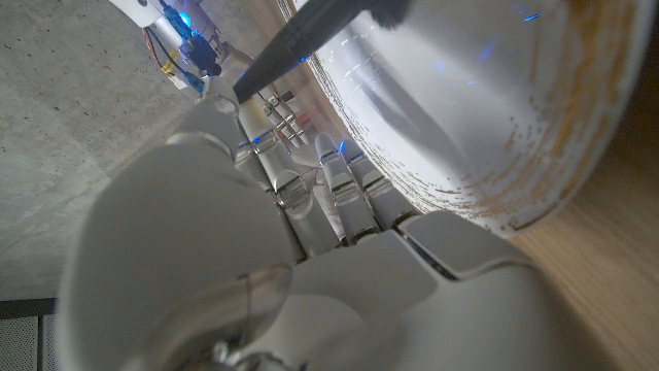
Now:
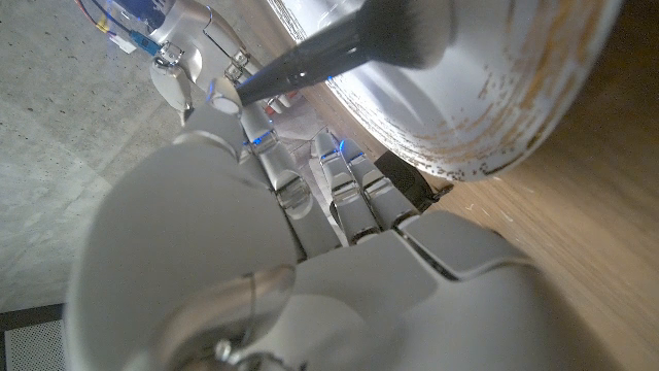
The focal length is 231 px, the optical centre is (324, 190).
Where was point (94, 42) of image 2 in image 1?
[129, 57]
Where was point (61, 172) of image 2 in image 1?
[71, 169]
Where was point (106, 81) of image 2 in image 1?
[132, 91]
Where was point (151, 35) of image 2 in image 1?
[203, 78]
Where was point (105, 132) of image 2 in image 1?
[121, 136]
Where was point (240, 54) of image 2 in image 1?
[273, 97]
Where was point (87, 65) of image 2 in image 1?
[118, 75]
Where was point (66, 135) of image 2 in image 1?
[84, 135]
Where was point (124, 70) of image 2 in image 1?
[151, 83]
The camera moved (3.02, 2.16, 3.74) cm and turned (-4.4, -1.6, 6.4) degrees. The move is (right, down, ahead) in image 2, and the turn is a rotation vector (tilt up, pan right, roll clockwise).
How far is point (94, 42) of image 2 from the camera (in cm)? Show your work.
In image 1: (129, 57)
Lens distortion: small, but non-square pixels can throw off triangulation
Estimated depth: about 59.7 cm
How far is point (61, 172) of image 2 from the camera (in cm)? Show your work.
In image 1: (71, 169)
Lens distortion: small
Corrected for the turn = (71, 169) rotated by (4.4, 1.6, -6.4) degrees = (82, 179)
Disparity in x = 82 - 61 = 21 px
Pixels from centre = 82 - 324 = -242 px
Depth = (focal length * move right - pixels from centre * move ahead) / disparity = (231 * 3.02 - (-242) * 3.74) / 21 = (697.62 - (-905.08)) / 21 = 1602.7 / 21 = 76.3 cm
